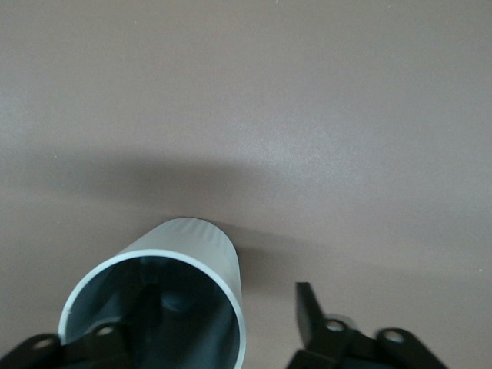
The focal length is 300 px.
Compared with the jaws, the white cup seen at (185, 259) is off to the left.
